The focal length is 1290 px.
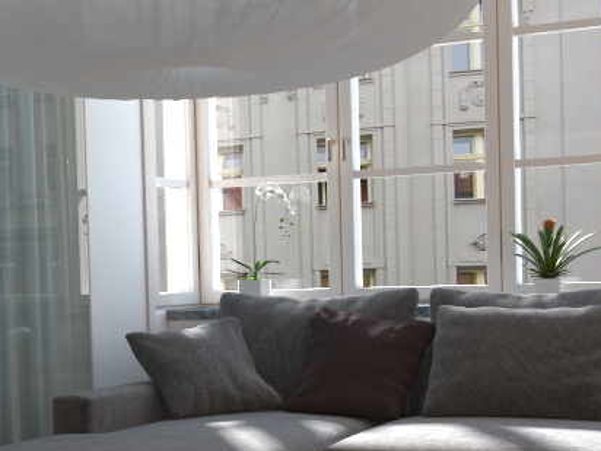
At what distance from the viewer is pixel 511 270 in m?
5.34

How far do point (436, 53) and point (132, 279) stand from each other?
5937cm

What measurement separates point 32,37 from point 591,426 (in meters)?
2.25

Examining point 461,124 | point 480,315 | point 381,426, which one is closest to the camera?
point 381,426

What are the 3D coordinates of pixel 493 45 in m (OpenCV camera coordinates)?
(0.77, -0.72, 5.40)

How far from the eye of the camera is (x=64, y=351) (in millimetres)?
4817

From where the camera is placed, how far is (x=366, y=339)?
4.73m

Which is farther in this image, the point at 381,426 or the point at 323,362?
the point at 323,362

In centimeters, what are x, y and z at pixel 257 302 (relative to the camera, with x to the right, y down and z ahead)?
(-17, 31, 512)

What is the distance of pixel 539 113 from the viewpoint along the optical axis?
6124 cm

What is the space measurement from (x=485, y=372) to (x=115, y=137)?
180 centimetres

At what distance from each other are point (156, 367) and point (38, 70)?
1.84 m

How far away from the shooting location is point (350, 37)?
2986 millimetres

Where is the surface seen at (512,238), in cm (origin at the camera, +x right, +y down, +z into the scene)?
(85, 6, 535)

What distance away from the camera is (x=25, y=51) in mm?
2948

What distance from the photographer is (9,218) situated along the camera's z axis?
453 centimetres

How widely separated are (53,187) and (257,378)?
3.45ft

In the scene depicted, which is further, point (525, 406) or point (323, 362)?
point (323, 362)

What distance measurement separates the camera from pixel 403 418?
465 cm

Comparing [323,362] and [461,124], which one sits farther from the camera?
[461,124]

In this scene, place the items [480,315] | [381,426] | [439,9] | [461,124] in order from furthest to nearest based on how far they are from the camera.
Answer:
[461,124] > [480,315] > [381,426] > [439,9]

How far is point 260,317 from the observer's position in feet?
16.6

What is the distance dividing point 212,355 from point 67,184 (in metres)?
0.86
